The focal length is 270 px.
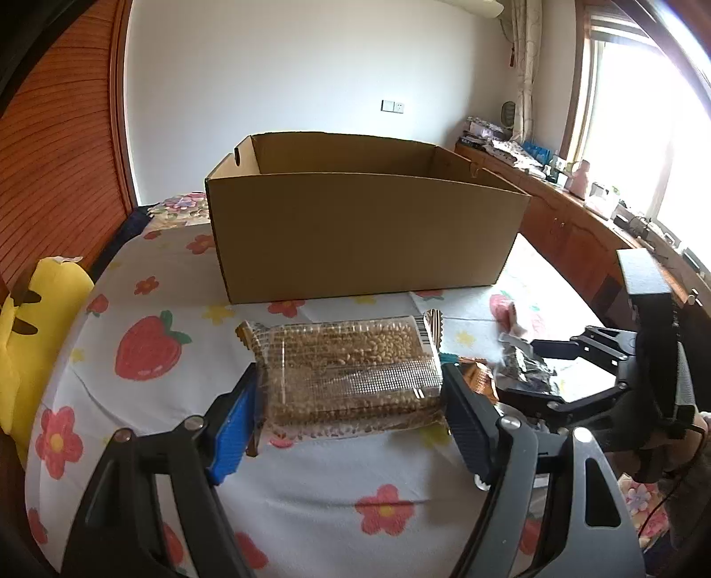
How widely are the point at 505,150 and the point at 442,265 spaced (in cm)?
167.7

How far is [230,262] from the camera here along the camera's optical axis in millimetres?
209

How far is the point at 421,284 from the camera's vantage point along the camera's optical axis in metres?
0.28

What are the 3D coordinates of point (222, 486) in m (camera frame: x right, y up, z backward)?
(-0.078, -0.114, -0.120)

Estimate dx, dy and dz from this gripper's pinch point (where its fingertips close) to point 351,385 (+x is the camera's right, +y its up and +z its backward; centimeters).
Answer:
(0.0, 0.3, 3.7)

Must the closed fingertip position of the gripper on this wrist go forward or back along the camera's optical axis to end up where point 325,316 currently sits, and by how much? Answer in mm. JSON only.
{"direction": "forward", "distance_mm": 111}

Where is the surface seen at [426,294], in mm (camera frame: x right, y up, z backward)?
(77, 1, -279)

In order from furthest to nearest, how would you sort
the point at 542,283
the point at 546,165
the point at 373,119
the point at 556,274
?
the point at 373,119
the point at 546,165
the point at 556,274
the point at 542,283

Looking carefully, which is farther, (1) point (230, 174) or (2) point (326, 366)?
(1) point (230, 174)

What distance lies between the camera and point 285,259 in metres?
0.22

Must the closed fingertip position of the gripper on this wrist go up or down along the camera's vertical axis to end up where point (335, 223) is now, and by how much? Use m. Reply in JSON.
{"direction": "up", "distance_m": 0.090}

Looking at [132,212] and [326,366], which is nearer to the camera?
[326,366]

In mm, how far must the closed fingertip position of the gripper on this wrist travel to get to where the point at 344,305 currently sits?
128

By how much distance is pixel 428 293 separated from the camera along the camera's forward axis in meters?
0.28

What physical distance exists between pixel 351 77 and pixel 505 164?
1161 millimetres

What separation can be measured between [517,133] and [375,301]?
6.588 feet

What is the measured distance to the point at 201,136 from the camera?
1.41m

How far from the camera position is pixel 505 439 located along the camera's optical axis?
0.06 metres

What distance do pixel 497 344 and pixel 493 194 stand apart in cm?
14.1

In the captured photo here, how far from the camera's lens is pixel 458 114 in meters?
1.68

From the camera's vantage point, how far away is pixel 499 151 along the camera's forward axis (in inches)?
55.62

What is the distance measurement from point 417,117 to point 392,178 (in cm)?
196.1

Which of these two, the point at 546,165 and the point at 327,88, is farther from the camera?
the point at 327,88

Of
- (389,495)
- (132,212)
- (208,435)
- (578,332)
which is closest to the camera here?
(208,435)

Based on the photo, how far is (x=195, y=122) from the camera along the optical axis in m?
1.33

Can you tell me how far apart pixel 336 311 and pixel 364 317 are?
26mm

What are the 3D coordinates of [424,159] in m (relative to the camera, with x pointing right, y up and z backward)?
(0.118, 0.224, -0.404)
